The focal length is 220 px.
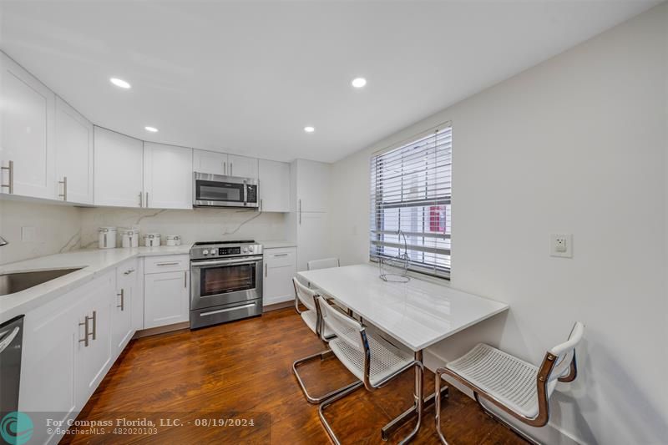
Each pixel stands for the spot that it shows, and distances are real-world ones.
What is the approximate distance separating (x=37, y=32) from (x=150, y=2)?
713mm

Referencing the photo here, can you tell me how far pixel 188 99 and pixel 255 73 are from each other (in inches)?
28.0

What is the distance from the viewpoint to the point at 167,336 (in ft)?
8.05

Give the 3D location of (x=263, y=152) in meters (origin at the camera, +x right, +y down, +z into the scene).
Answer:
(-0.96, -0.96, 3.02)

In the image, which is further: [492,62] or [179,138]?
[179,138]

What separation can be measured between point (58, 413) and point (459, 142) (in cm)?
304

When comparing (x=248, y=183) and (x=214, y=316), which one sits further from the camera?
(x=248, y=183)

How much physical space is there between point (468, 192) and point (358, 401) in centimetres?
175

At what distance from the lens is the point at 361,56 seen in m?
1.28

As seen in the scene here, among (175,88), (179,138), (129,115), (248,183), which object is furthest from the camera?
(248,183)

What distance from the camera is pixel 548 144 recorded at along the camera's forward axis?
51.1 inches

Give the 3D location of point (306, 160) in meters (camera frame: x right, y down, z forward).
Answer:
(-0.42, -0.94, 3.36)

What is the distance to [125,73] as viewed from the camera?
1.43 meters

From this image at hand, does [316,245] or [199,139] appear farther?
[316,245]

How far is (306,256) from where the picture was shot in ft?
11.0

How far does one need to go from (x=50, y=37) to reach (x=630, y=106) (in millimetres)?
2901

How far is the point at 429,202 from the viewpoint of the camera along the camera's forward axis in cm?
206

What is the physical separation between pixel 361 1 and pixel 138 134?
8.94ft

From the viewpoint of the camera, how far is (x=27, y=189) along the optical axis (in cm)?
142

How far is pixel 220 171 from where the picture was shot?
3062 millimetres

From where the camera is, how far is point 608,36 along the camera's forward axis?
110 centimetres

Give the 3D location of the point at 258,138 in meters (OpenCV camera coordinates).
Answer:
(-0.86, -0.96, 2.52)

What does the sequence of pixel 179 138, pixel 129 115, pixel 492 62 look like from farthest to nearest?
pixel 179 138 → pixel 129 115 → pixel 492 62
